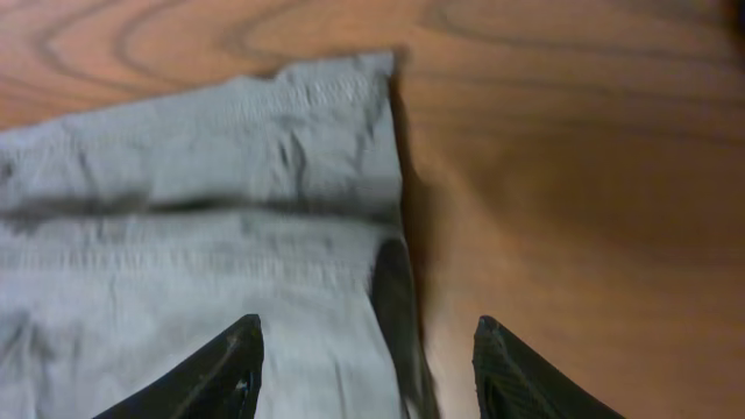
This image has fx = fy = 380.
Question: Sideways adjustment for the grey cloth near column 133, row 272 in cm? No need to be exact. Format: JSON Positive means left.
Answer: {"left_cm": 14}

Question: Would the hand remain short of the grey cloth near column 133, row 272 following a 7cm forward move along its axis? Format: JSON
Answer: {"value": true}

